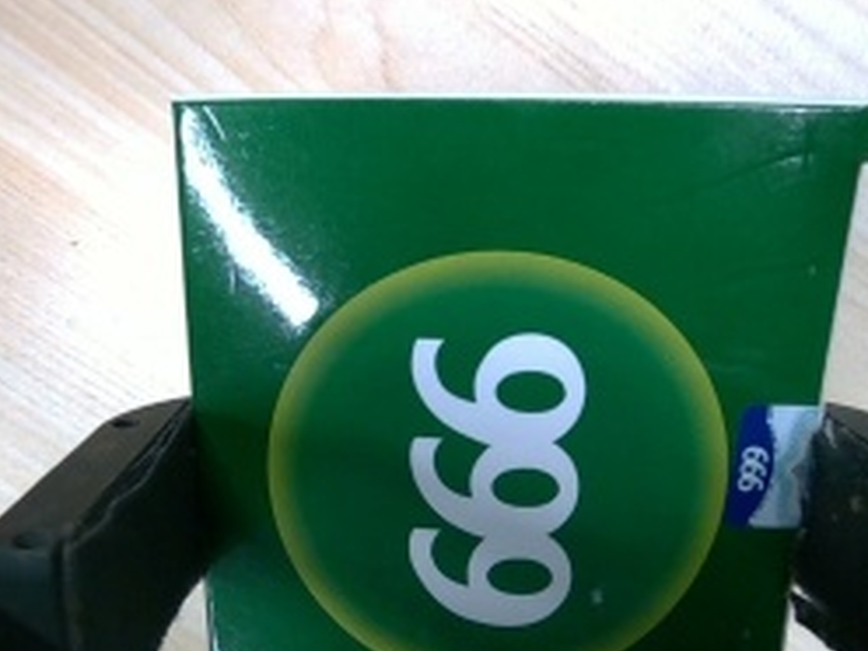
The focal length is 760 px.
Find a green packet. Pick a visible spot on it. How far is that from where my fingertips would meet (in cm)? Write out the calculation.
Where the fingertips would meet: pixel (482, 435), depth ≈ 11.2 cm
Green packet: pixel (512, 285), depth ≈ 8.0 cm
Ahead = object depth − fingertip depth = 8.0 − 11.2 = -3.2 cm
Right of the fingertips ≈ 0.1 cm
Down from the fingertips ≈ -1.8 cm
Distance = √(ahead² + right² + down²) = √((-3.2)² + 0.1² + (-1.8)²) = 3.7 cm
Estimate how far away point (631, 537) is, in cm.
8.6
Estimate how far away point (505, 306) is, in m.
0.080
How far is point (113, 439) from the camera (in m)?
0.083
